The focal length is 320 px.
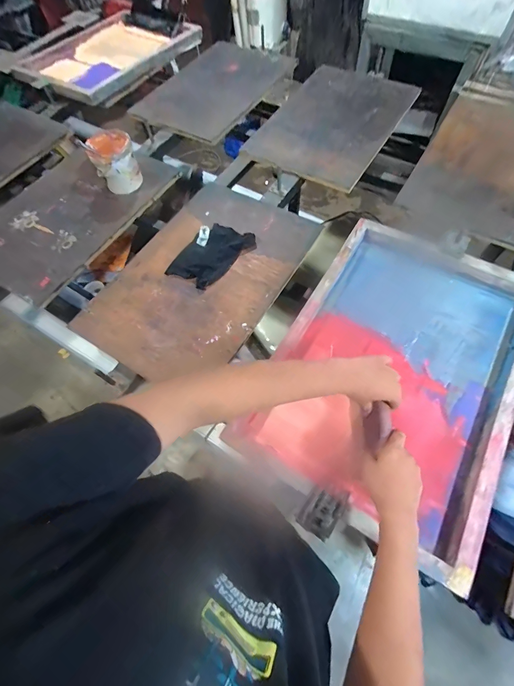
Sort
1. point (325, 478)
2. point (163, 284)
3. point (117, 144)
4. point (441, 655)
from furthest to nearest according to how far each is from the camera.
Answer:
point (441, 655) > point (117, 144) > point (163, 284) > point (325, 478)

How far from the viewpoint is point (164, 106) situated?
1.229m

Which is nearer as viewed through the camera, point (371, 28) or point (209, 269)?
point (209, 269)

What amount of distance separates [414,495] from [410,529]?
5.1 centimetres

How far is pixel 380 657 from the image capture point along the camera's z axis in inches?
13.34

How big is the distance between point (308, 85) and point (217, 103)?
0.351 meters

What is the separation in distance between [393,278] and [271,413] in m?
0.450

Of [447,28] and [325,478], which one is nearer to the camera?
[325,478]

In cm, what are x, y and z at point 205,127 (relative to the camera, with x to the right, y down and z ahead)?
(-19.1, -80.1, 118.5)

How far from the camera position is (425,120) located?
2.077 metres

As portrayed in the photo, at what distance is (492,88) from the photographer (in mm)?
1587

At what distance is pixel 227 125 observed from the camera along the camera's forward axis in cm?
119.6

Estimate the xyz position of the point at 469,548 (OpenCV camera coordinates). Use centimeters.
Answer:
(33.7, 32.6, 50.6)

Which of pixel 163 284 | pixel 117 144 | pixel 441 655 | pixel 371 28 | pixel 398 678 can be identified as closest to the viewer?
pixel 398 678

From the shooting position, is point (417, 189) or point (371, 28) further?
point (371, 28)

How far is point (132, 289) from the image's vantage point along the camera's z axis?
805mm

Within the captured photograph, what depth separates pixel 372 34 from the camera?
5.916ft

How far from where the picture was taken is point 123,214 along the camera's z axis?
0.944 metres

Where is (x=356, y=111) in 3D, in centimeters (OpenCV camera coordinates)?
(35.2, -82.2, 112.9)

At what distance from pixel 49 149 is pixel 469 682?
2.569 m

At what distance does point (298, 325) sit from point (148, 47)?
1.936m

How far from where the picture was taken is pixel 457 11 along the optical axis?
154.3 centimetres

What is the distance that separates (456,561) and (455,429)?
227 mm
